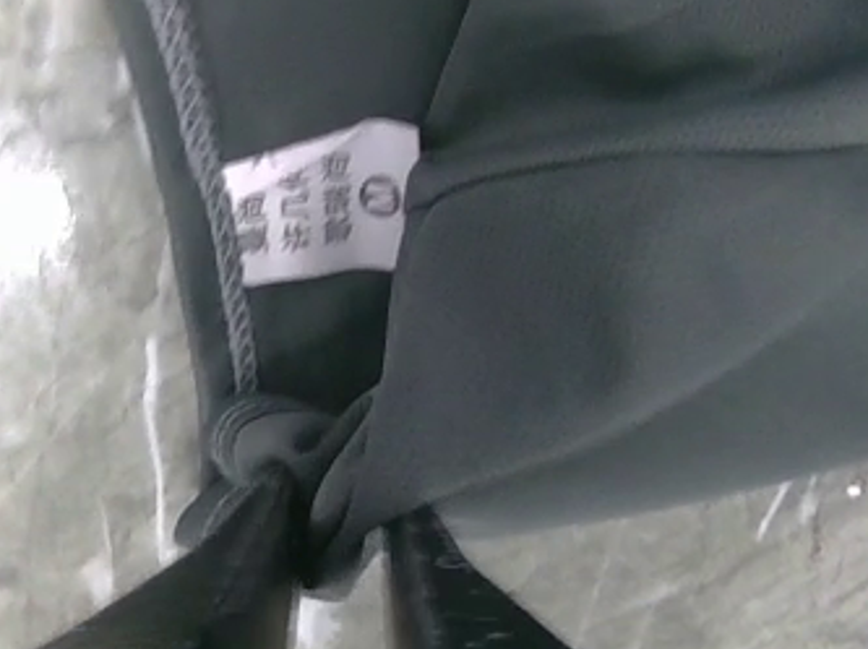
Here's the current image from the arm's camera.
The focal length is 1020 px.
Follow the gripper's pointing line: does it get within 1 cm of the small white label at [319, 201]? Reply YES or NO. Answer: NO
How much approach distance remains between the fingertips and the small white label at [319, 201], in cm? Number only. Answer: 4.2
